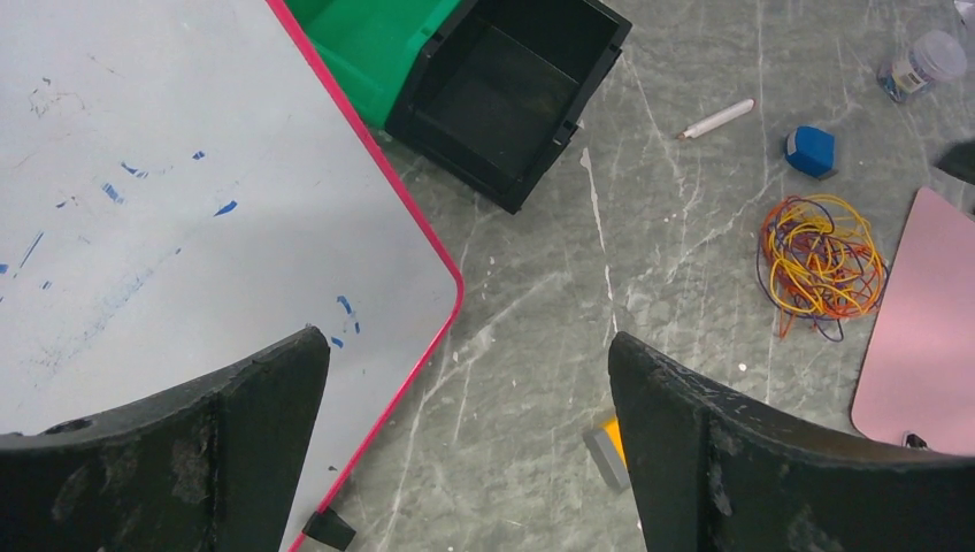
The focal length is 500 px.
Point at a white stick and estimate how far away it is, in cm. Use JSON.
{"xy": [715, 119], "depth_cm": 49.4}
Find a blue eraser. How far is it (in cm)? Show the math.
Pixel: (811, 151)
Opposite edges: (784, 151), (835, 151)
Apparent span = 835 − 784 = 51 px
Real span ≈ 5.1 cm
Depth = focal length × real span ÷ apparent span = 500 × 5.1 ÷ 51 = 50.0 cm
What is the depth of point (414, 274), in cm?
29.8
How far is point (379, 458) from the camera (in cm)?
34.0
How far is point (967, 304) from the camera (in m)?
0.518
